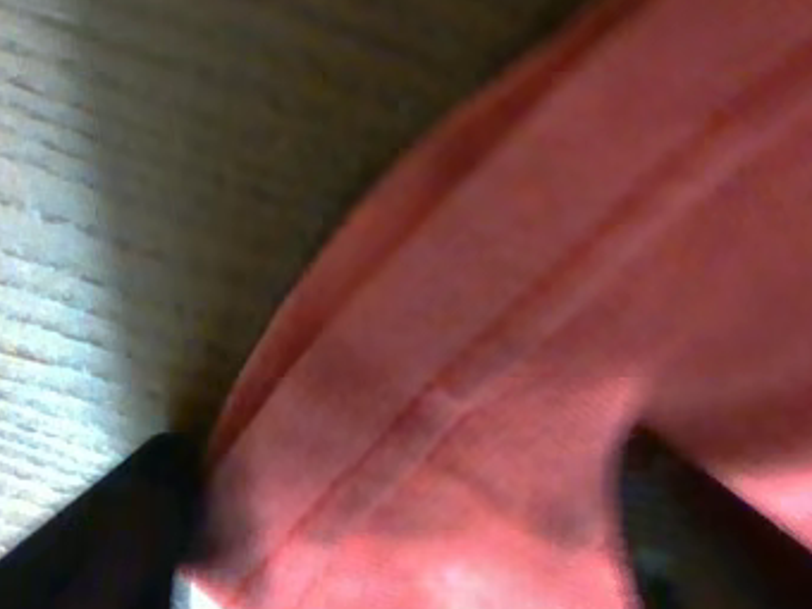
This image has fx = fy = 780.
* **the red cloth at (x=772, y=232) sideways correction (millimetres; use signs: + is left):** -37
